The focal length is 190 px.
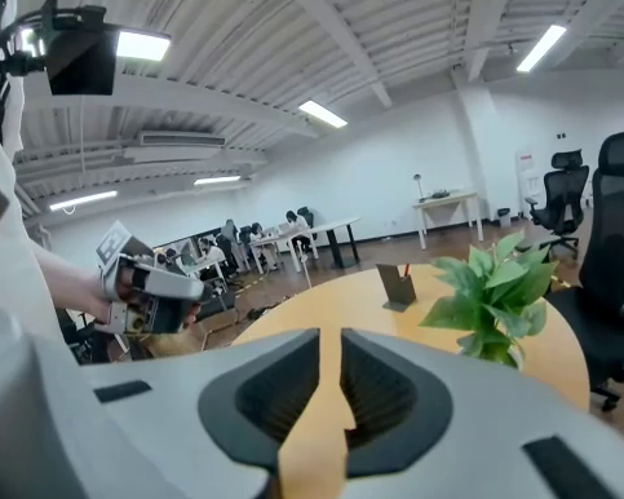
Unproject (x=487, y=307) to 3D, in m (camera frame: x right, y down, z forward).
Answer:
(0.172, 0.062, 0.147)

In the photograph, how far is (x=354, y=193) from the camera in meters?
4.118

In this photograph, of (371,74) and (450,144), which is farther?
(450,144)

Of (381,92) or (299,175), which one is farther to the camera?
(299,175)

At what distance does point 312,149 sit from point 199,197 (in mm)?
3448

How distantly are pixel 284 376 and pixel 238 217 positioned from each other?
657.6cm

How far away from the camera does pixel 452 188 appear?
9.942 feet

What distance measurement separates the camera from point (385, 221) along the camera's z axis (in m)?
3.983

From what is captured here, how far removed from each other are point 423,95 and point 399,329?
4219 millimetres

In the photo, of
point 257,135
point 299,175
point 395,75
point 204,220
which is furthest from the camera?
point 204,220

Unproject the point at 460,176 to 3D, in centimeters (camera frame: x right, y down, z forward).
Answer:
(278.1, -133.1, 288.0)

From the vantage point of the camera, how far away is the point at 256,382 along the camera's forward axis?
0.076m

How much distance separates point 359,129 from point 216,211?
458.4 centimetres

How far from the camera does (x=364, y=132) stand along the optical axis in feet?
11.530

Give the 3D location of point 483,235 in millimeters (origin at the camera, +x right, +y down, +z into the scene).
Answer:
(2733, -157, 2430)

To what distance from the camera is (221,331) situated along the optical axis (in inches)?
93.54

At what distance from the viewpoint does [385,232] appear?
13.340 feet

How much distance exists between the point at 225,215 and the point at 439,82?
6434 mm

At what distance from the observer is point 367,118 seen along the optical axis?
11.054ft

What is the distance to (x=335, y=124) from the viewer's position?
9.637 feet

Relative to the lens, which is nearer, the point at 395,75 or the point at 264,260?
the point at 395,75

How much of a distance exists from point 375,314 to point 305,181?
447.8 centimetres

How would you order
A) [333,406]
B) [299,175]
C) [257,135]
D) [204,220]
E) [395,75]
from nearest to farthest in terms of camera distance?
[333,406]
[395,75]
[257,135]
[299,175]
[204,220]
